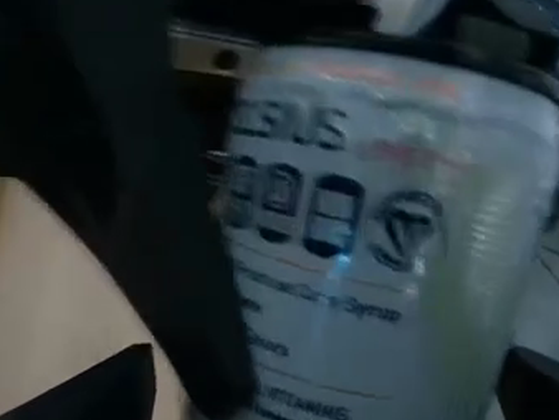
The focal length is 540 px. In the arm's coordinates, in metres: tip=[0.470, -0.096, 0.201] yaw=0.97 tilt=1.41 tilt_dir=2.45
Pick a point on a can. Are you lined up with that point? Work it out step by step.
Can: at (394, 146)
Going straight down, the gripper lands at: (339, 374)
Error right in the picture ~ -0.020 m (measured parallel to the ground, though from here the point appears right of the landing spot)
Error up in the picture ~ -0.010 m (measured parallel to the ground, though from here the point appears above the landing spot)
Picture right, in the arm's axes = (cos(yaw), sin(yaw)) = (cos(0.97), sin(0.97)) = (0.565, 0.825)
Picture up, in the arm's axes = (-sin(yaw), cos(yaw)) = (-0.825, 0.565)
Move = error right * picture right + error up * picture up = -0.020 * (0.565, 0.825) + (-0.010) * (-0.825, 0.565) = (-0.003, -0.022) m
Goal = tip + move = (0.470, -0.096) + (-0.003, -0.022) = (0.467, -0.118) m
Distance to move = sqrt((-0.003)**2 + (-0.022)**2) = 0.022 m
Lined up (within 0.02 m)? 0.022 >= 0.02, so no
